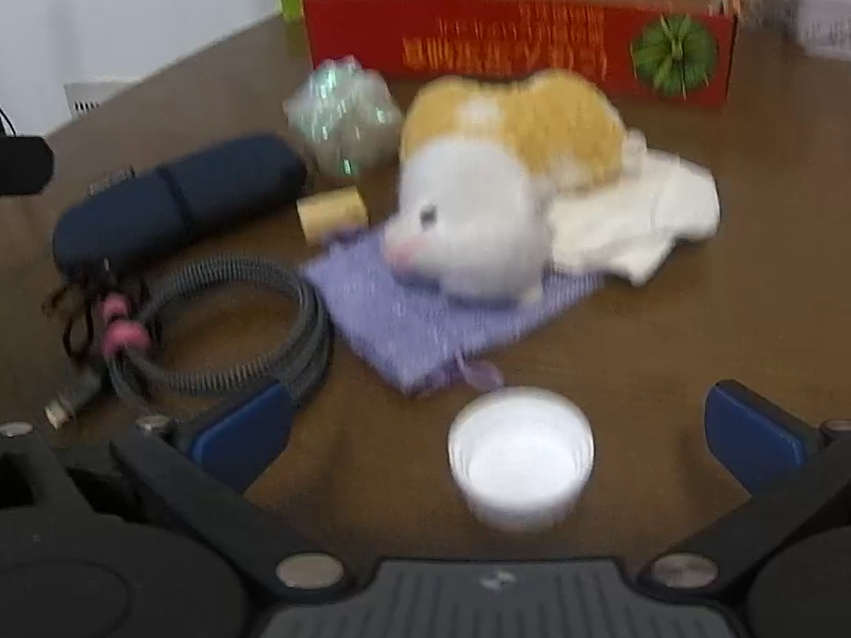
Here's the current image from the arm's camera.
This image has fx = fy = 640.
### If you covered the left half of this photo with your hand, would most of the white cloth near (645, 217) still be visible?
yes

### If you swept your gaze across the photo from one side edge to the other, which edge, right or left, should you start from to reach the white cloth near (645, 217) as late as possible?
left

